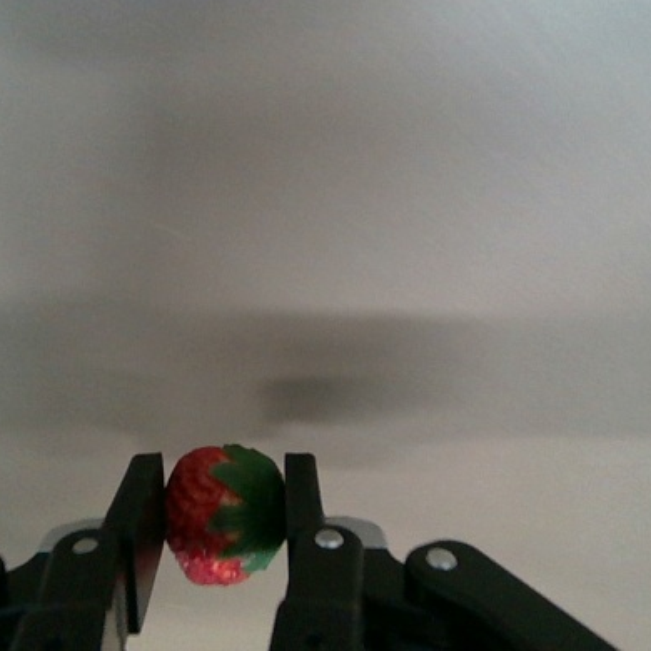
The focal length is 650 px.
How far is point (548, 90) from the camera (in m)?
0.145
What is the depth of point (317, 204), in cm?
16.3
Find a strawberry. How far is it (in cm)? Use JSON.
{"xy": [224, 514], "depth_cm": 14.0}
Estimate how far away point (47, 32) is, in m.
0.151
